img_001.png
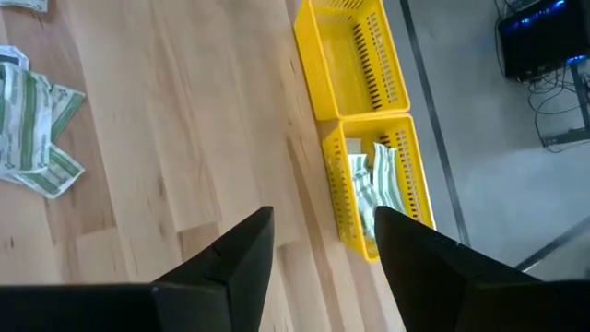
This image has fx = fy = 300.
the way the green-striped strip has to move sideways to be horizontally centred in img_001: right.
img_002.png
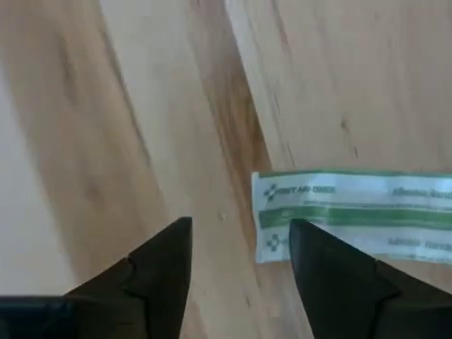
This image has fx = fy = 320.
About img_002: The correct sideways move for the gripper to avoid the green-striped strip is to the left.
